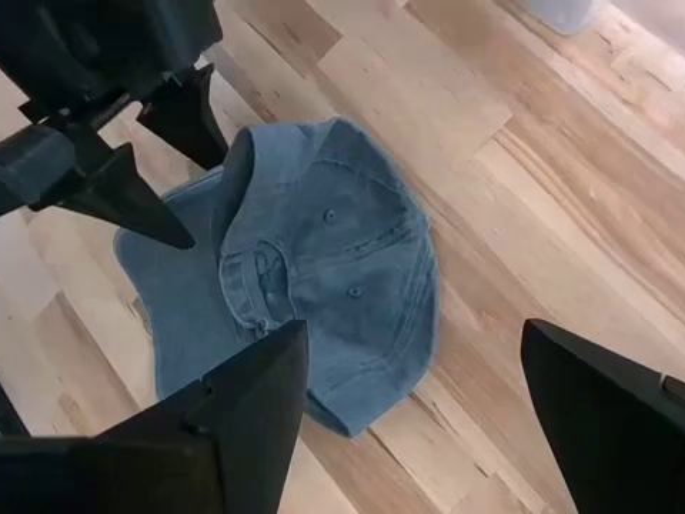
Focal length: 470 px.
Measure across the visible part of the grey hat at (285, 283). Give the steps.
Physical span: about 17.6 cm
Edges: (241, 132), (328, 427)
Apparent span = sqrt((328 - 241)^2 + (427 - 132)^2) = 308 px
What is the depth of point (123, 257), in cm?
33.4
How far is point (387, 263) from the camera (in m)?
0.305
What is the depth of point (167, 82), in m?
0.269
